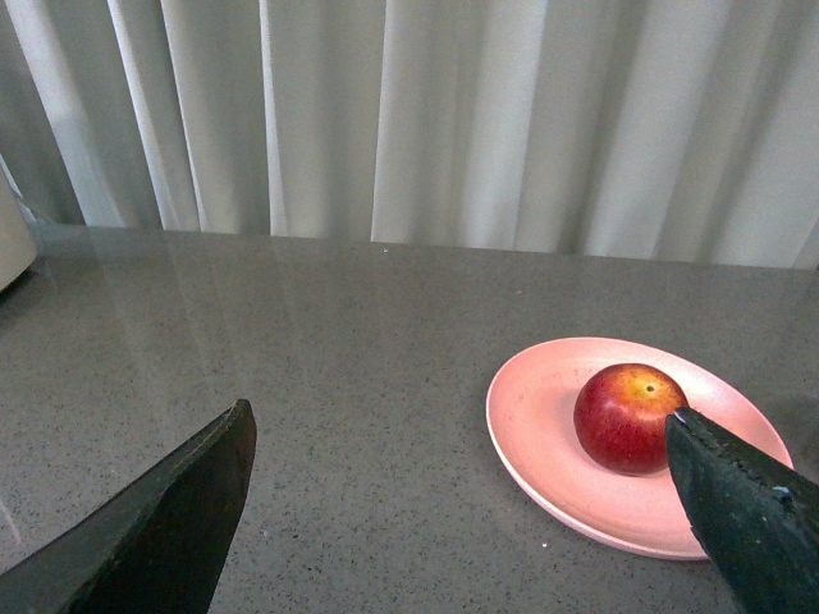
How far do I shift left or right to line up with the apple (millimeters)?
My estimate is 144 millimeters to the right.

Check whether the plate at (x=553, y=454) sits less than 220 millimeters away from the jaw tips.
no

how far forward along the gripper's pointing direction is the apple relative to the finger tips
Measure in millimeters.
Something like 199 millimeters.

